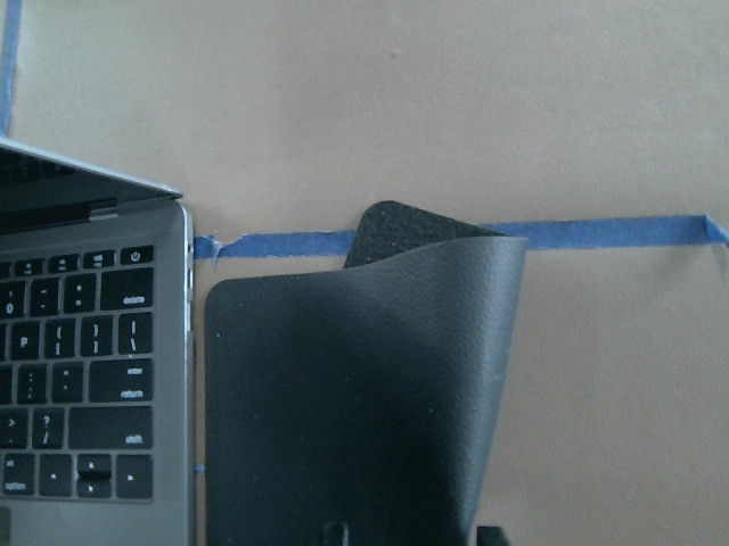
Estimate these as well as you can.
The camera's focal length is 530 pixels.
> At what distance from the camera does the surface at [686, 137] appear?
I'd estimate 17.5 cm.
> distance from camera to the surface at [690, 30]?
Roughly 17.9 cm from the viewpoint.
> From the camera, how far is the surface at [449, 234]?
It's 19.2 cm away.
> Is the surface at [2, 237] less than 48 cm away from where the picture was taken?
Yes
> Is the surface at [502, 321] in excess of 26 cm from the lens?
No
